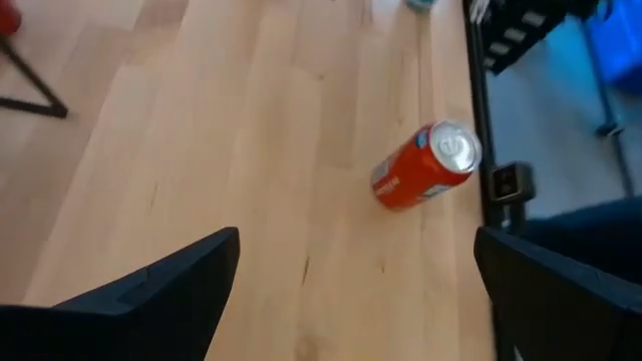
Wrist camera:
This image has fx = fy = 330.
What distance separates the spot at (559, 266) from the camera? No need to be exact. 7cm
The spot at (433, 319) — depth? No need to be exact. 37cm
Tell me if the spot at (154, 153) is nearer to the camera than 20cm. no
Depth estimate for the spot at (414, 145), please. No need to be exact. 31cm
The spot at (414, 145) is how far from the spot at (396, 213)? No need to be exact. 11cm
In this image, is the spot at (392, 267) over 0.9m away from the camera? no
